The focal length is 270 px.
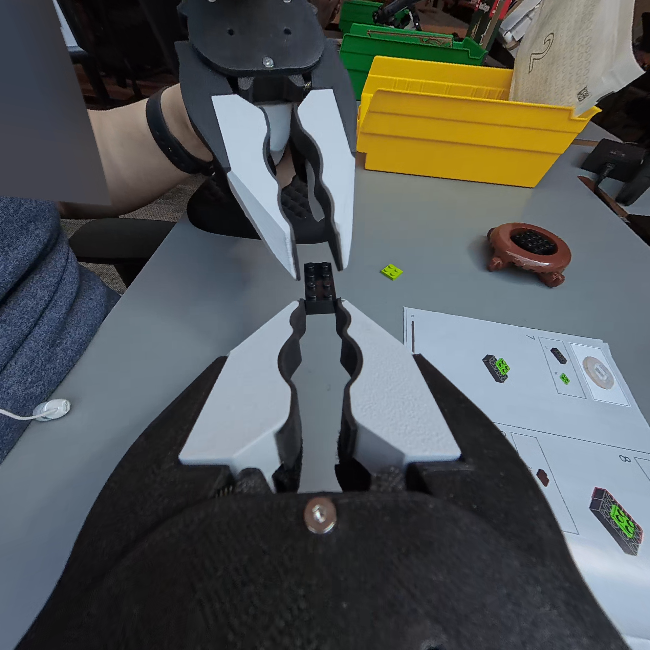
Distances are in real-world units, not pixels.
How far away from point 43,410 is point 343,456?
18.8 centimetres

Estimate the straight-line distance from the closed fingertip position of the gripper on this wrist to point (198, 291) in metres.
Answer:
0.154

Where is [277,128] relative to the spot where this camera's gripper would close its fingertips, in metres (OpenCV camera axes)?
(-0.029, -0.112, 0.021)

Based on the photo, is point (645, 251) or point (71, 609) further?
point (645, 251)

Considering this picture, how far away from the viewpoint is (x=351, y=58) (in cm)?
55.8

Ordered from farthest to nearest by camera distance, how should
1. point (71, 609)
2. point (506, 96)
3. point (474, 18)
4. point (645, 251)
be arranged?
point (474, 18), point (506, 96), point (645, 251), point (71, 609)

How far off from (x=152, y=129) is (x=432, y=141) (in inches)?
13.60

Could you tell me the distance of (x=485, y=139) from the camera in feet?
1.224

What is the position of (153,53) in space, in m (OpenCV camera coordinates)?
(-1.160, -1.834, 1.841)

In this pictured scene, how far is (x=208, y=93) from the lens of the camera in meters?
0.141

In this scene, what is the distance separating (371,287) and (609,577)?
0.232 metres

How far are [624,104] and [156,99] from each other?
324.4 cm

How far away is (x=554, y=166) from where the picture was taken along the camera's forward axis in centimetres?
48.0

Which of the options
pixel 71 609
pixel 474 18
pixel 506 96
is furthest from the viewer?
pixel 474 18

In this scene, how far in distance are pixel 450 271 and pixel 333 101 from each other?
0.658ft

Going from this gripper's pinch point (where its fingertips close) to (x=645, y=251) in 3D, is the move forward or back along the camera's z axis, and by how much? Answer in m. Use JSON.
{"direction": "forward", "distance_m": 0.183}

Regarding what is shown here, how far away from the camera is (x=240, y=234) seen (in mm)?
304

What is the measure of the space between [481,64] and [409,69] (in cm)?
19.1

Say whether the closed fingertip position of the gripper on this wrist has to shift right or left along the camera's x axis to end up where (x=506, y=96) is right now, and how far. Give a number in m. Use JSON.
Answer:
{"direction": "right", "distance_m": 0.323}

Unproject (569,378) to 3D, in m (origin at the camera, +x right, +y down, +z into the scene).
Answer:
(0.196, 0.043, 0.219)

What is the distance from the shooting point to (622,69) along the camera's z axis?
285 millimetres

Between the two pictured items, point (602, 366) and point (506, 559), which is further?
point (602, 366)

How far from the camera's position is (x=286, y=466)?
168 millimetres

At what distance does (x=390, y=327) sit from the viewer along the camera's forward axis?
24.1 cm

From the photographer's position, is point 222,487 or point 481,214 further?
point 481,214

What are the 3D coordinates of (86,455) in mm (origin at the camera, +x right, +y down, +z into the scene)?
(-145, 80, 166)

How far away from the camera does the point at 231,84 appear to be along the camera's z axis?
0.150 m
